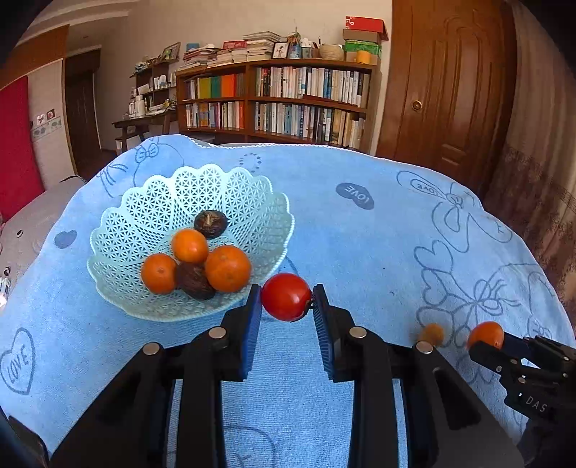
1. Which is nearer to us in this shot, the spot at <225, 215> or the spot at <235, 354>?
From the camera's viewpoint, the closer of the spot at <225, 215> and the spot at <235, 354> is the spot at <235, 354>.
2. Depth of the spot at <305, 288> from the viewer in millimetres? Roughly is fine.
The camera is separated from the spot at <305, 288> by 118 mm.
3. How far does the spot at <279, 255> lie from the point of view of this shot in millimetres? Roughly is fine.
From the viewpoint of this photo, the spot at <279, 255> is 174 mm away.
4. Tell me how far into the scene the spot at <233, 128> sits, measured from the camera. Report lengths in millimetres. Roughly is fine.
The camera is separated from the spot at <233, 128> by 1524 mm.
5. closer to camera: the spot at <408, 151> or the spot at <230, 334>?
Comparing how far the spot at <408, 151> and the spot at <230, 334> are from the camera, the nearer is the spot at <230, 334>.
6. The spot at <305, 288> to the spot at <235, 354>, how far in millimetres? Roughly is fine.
Going straight from the spot at <305, 288> to the spot at <235, 354> covers 58 mm.
